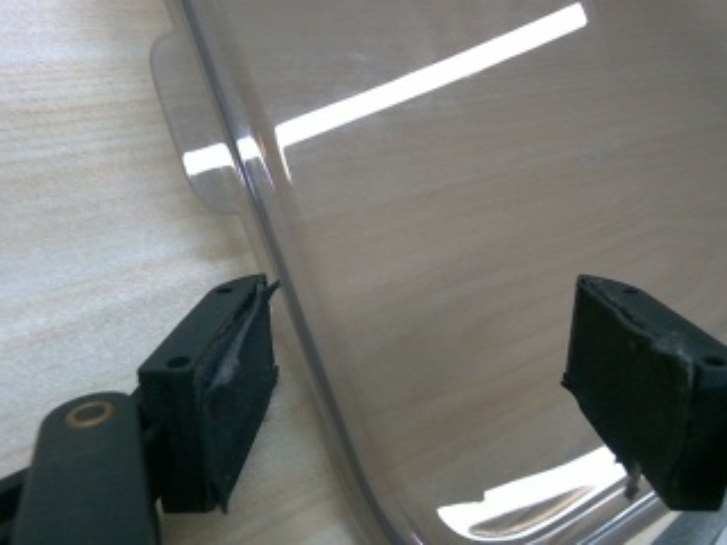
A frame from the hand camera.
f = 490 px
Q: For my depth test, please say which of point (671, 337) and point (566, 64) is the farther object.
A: point (566, 64)
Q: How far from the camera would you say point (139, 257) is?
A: about 10.8 cm
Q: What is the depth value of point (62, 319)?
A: about 9.8 cm
